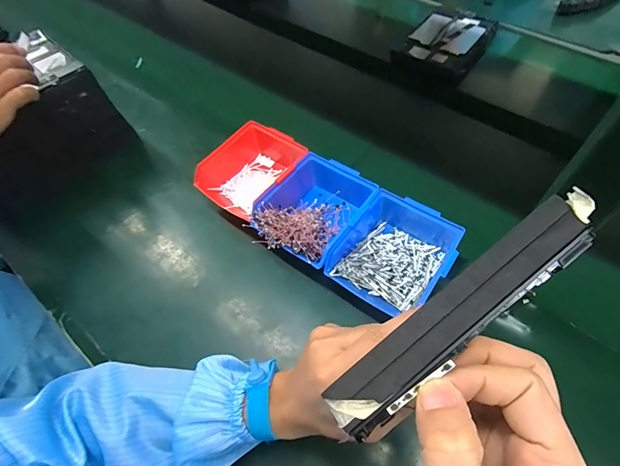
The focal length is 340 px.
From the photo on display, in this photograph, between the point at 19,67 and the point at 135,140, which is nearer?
the point at 19,67

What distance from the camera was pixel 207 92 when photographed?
64.7 centimetres

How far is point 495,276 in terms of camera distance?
6.02 inches

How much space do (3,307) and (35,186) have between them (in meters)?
0.274

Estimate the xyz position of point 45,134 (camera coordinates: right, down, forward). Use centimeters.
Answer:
(-39.2, -14.5, 54.5)

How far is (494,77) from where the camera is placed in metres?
1.428

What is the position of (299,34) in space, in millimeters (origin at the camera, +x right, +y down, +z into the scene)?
(-20, -453, 801)

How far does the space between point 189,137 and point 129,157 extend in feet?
0.356

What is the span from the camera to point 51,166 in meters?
0.573

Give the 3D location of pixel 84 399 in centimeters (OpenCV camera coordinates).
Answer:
(-19.8, 14.8, 31.1)

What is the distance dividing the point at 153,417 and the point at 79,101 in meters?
0.481

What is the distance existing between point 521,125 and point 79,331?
2.568 feet

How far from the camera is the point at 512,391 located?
0.141 meters

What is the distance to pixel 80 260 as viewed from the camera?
0.521 metres

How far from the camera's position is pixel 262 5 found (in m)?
1.042

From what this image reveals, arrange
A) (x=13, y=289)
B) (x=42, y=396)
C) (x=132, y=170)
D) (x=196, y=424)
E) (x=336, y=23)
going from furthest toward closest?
(x=336, y=23)
(x=13, y=289)
(x=132, y=170)
(x=42, y=396)
(x=196, y=424)

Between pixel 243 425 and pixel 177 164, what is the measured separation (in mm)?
456

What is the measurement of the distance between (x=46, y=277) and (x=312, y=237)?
38.0 centimetres

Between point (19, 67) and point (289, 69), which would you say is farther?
point (289, 69)

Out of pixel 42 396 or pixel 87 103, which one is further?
pixel 87 103

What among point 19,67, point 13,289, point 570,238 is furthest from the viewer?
point 13,289

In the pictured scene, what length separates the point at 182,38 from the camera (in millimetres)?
1231

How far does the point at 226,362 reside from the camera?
0.335 metres
